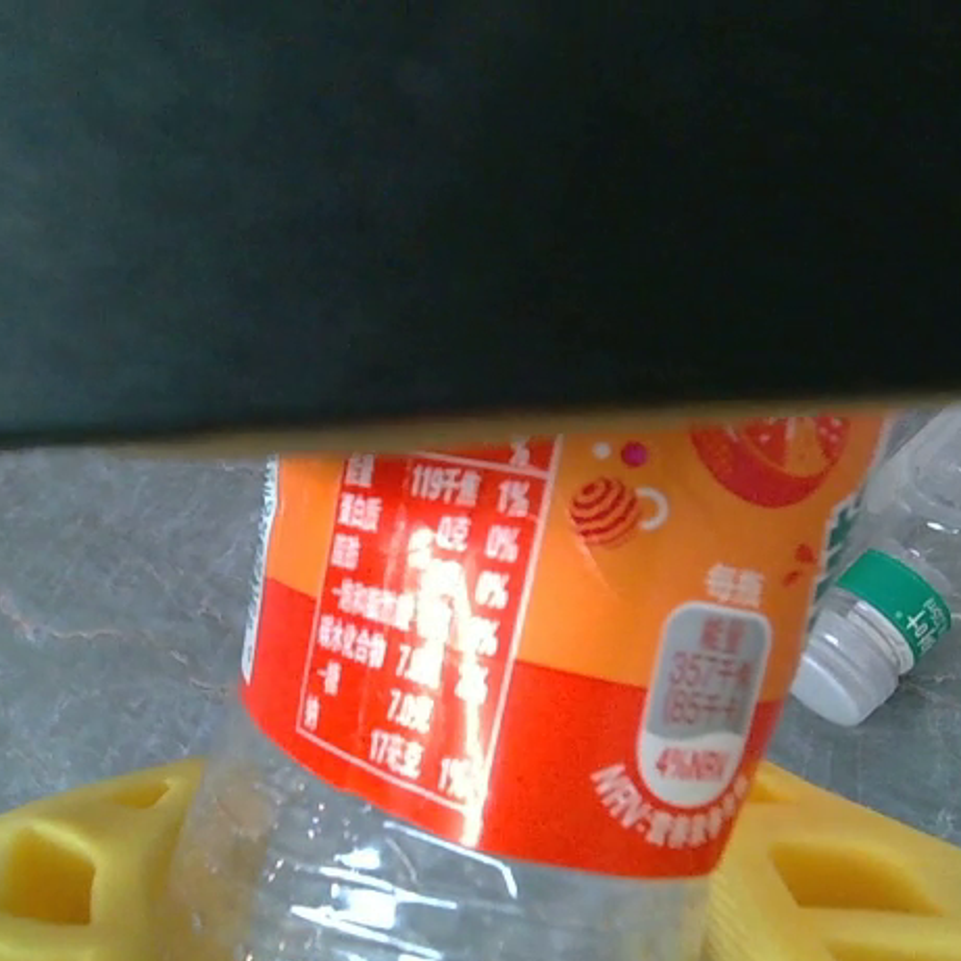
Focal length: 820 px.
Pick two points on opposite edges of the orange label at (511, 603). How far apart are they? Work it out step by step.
Actual size ≈ 4.0 cm
Endpoints: (266, 563), (799, 652)
Size in pixels = √((799 − 266)² + (652 − 563)²) = 540 px
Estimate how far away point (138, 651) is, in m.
0.416
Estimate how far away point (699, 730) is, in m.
0.054
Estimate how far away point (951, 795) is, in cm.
26.1
